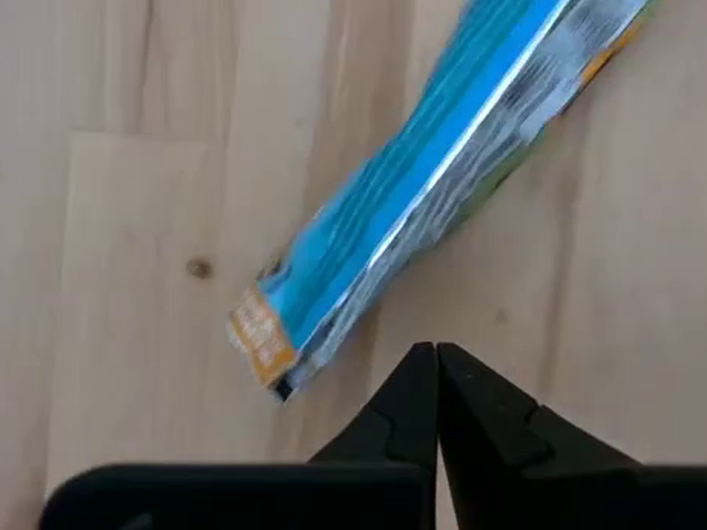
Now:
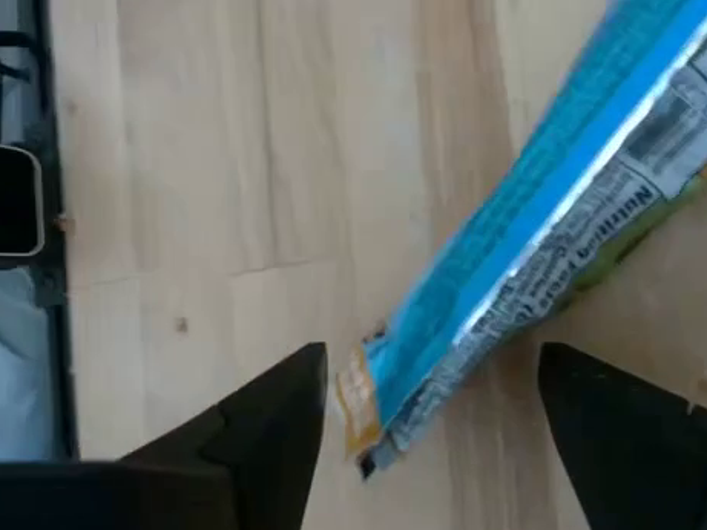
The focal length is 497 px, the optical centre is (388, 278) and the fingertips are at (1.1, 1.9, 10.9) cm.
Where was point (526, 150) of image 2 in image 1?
[430, 89]
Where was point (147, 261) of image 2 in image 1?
out of view
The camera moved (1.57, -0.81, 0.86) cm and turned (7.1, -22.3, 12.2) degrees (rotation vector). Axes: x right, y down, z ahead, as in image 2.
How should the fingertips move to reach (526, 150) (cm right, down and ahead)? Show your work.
In image 1: (430, 89)
Lens distortion: small
Corrected for the turn = (430, 89) rotated by (-7.1, 22.3, -12.2) degrees = (595, 116)
Disparity in x = 595 - 526 = 69 px
Pixels from centre = 595 - 388 = 207 px
Depth = (focal length × move right - pixels from centre × move ahead) / disparity = (497 × 1.57 - 207 × 0.86) / 69 = (780.29 - 178.02) / 69 = 602.27 / 69 = 8.7 cm
Right of the camera = (x - centre x) × depth / focal length = (526 - 388) × 8.7 / 497 = 2.4 cm
Down from the camera = (y - centre y) × depth / focal length = (150 - 278) × 8.7 / 497 = -2.2 cm
From the fingertips = (right, down, depth) - fingertips = (2.4, -2.2, 8.7) - (1.1, 1.9, 10.9) = (1.3, -4.1, -2.2) cm
Would the fingertips close on that exact spot? no
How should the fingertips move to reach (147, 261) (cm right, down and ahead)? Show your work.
In image 1: out of view, so can't triangulate
Depth ≈ 17.2 cm
Right of the camera = (x - centre x) × depth / focal length = (147 - 388) × 17.2 / 497 = -8.3 cm
Down from the camera = (y - centre y) × depth / focal length = (261 - 278) × 17.2 / 497 = -0.6 cm
From the fingertips = (right, down, depth) - fingertips = (-8.3, -0.6, 17.2) - (1.1, 1.9, 10.9) = (-9.4, -2.5, 6.3) cm
Would the fingertips close on that exact spot? no
